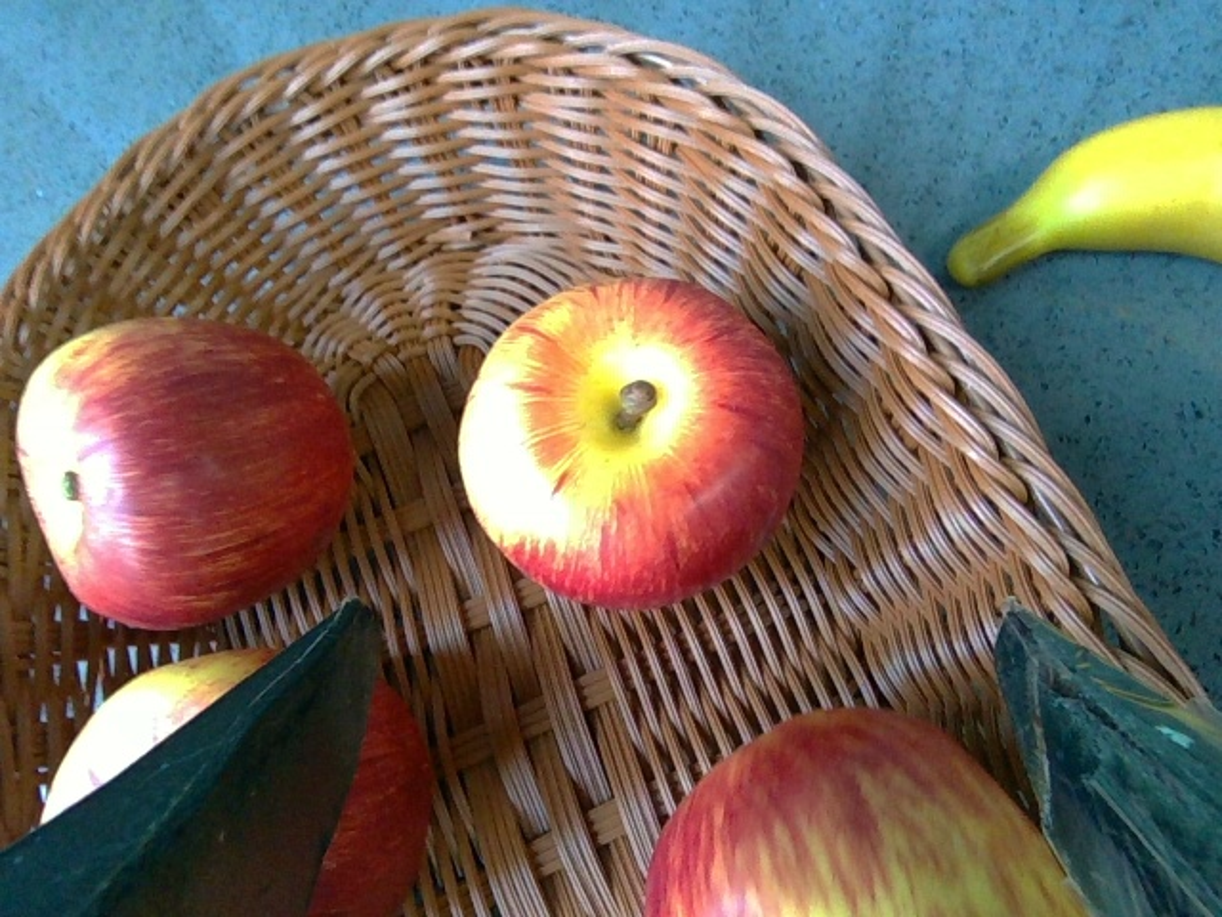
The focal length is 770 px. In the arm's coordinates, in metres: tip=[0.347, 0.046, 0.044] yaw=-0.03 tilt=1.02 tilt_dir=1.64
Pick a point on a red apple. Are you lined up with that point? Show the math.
Red apple: pixel (631, 434)
Where the gripper would land, going straight down: (698, 742)
Error right in the image: about -0.008 m
Error up in the image: about 0.044 m
Image right, in the arm's axes = (cos(yaw), sin(yaw)) = (cos(-0.03), sin(-0.03)) = (1.000, -0.030)
Image up, in the arm's axes = (-sin(yaw), cos(yaw)) = (0.030, 1.000)
Move = error right * image right + error up * image up = -0.008 * (1.000, -0.030) + 0.044 * (0.030, 1.000) = (-0.007, 0.044) m
Goal = tip + move = (0.347, 0.046) + (-0.007, 0.044) = (0.340, 0.090) m
Length of the move = sqrt((-0.007)^2 + 0.044^2) = 0.045 m
Lined up (within 0.02 m)? 0.045 >= 0.02, so no
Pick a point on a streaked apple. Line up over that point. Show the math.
Streaked apple: pixel (854, 812)
Where the gripper would land, going straight down: (698, 742)
Error right in the image: about 0.024 m
Error up in the image: about -0.021 m
Image right, in the arm's axes = (cos(yaw), sin(yaw)) = (cos(-0.03), sin(-0.03)) = (1.000, -0.030)
Image up, in the arm's axes = (-sin(yaw), cos(yaw)) = (0.030, 1.000)
Move = error right * image right + error up * image up = 0.024 * (1.000, -0.030) + (-0.021) * (0.030, 1.000) = (0.023, -0.022) m
Goal = tip + move = (0.347, 0.046) + (0.023, -0.022) = (0.370, 0.024) m
Length of the move = sqrt(0.023^2 + (-0.022)^2) = 0.032 m
Already lined up (within 0.02 m)? 0.032 >= 0.02, so no
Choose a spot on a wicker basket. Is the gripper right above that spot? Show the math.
Wicker basket: pixel (367, 199)
Where the gripper would land, going straight down: (698, 742)
Error right in the image: about -0.098 m
Error up in the image: about 0.159 m
Image right, in the arm's axes = (cos(yaw), sin(yaw)) = (cos(-0.03), sin(-0.03)) = (1.000, -0.030)
Image up, in the arm's axes = (-sin(yaw), cos(yaw)) = (0.030, 1.000)
Move = error right * image right + error up * image up = -0.098 * (1.000, -0.030) + 0.159 * (0.030, 1.000) = (-0.093, 0.162) m
Goal = tip + move = (0.347, 0.046) + (-0.093, 0.162) = (0.254, 0.208) m
Length of the move = sqrt((-0.093)^2 + 0.162^2) = 0.187 m
Lined up (within 0.02 m)? 0.187 >= 0.02, so no
